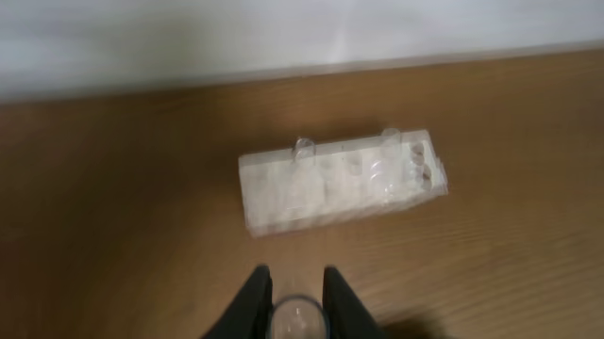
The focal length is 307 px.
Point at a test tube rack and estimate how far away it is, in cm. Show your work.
Position in the image: (340, 178)
Edge pixels: (242, 195), (438, 157)
Size in pixels = √((438 − 242)² + (195 − 157)²) = 200 px
Real size ≈ 18.2 cm
Depth = focal length × real size ÷ size in pixels = 307 × 18.2 ÷ 200 = 27.9 cm
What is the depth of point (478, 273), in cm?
34.4
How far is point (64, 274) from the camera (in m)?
0.31
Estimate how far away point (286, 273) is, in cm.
32.8
